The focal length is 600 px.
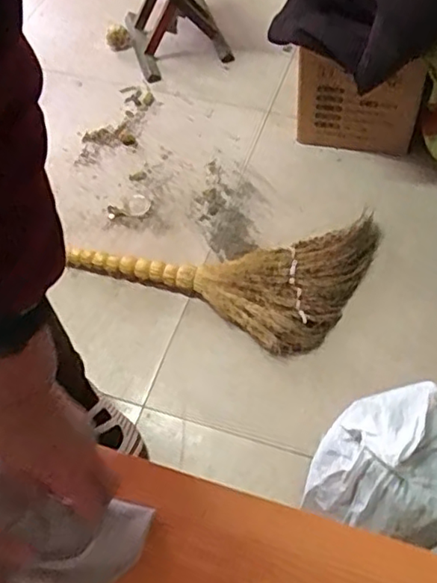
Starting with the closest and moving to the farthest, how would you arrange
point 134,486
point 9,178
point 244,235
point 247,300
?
point 9,178
point 134,486
point 247,300
point 244,235

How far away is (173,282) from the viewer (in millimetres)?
1254

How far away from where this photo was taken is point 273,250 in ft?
4.199

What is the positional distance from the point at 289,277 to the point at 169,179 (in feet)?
1.390

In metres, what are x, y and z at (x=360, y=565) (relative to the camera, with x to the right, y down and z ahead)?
(0.131, 0.252, 0.556)

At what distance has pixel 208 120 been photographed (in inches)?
61.58

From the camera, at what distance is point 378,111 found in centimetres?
135.7

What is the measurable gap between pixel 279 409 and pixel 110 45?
1.199 metres

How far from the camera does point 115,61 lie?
1734mm

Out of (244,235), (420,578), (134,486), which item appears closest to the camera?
(420,578)

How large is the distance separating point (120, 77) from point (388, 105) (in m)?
0.783

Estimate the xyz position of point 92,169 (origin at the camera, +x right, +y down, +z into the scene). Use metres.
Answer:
(-0.311, -0.303, 1.490)

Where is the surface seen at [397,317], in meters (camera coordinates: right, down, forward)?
(0.374, 0.054, 1.232)

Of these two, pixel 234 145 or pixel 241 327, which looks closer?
pixel 241 327

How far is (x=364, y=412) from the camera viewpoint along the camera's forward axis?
0.749m

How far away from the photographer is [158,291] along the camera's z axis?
1289mm

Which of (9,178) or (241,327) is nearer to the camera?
(9,178)

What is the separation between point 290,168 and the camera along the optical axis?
1.491m

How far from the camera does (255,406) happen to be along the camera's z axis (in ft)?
3.840

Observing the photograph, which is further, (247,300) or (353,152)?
(353,152)

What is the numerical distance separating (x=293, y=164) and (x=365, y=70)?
34.3 cm

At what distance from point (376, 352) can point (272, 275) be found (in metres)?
0.264

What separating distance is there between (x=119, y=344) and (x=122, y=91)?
77.5 centimetres
